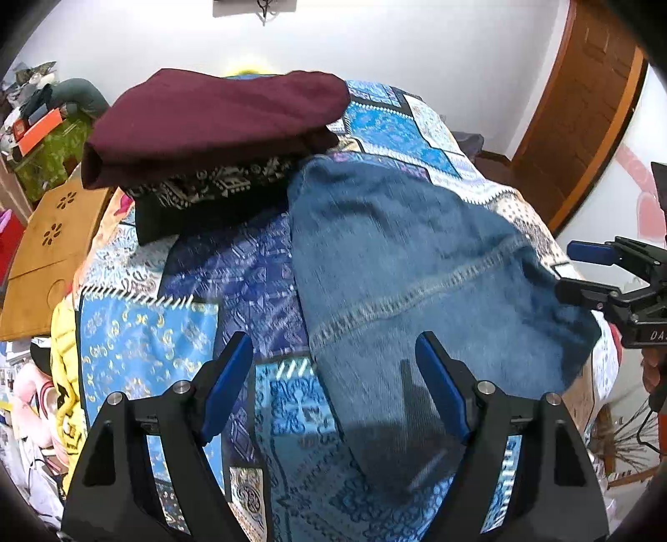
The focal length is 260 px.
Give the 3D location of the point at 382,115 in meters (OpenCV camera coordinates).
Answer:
(0.128, -0.404, 0.577)

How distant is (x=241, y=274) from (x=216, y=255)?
0.164 feet

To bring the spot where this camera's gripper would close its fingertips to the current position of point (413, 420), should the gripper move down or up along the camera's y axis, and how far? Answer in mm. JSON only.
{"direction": "down", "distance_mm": 50}

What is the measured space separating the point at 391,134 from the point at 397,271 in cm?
50.2

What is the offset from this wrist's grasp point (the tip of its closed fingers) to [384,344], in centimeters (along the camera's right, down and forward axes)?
(3.2, 1.2, 2.2)

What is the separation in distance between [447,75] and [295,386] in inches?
71.50

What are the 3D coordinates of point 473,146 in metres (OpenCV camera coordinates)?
(0.914, -0.797, 1.346)

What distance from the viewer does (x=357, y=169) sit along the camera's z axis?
21.6 centimetres

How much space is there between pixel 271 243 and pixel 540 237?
1.320 feet

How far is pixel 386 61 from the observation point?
3.555 ft

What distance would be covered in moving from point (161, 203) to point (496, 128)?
7.444ft

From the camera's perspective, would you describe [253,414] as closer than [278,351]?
Yes

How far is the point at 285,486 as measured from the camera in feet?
0.409

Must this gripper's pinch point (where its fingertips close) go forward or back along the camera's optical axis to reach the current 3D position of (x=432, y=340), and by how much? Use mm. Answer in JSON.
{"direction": "back", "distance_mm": 26}

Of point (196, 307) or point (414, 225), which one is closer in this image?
point (414, 225)

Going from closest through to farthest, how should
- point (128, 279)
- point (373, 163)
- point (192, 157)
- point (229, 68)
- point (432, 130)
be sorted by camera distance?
point (192, 157)
point (128, 279)
point (373, 163)
point (432, 130)
point (229, 68)

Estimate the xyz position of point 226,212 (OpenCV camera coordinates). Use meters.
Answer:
(-0.129, -0.069, 0.286)

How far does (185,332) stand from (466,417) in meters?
0.259

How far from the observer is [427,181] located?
219mm

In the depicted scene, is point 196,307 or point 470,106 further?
point 470,106

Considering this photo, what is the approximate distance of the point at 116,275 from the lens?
0.218 m

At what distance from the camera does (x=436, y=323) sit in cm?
16.0

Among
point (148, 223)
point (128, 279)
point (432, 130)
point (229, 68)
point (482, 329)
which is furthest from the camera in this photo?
point (229, 68)

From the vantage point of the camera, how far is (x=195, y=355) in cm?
22.6

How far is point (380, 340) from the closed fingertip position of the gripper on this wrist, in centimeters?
4.0

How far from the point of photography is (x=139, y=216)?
263 mm

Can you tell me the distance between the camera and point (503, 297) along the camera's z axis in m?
0.172
